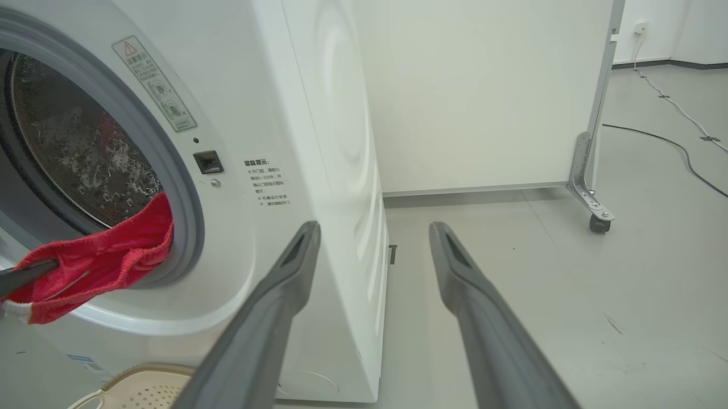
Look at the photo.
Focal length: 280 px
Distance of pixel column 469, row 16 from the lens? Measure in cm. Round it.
67 cm
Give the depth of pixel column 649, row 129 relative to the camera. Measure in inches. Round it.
50 in
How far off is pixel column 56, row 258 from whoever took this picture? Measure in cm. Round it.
28 cm
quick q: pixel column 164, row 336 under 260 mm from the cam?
no
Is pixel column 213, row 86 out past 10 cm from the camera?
yes
